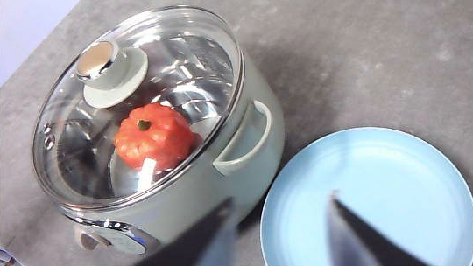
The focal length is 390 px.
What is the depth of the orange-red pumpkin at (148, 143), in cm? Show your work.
Actual size ≈ 7.6 cm
Opposite edges: (127, 165), (179, 113)
Apparent size = √((179 − 127)² + (165 − 113)²) = 74 px
Depth = focal length × actual size / apparent size = 390 × 7.6 / 74 = 40.1 cm
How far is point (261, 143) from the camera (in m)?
0.335
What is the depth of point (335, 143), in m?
0.432
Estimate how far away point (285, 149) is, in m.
0.473
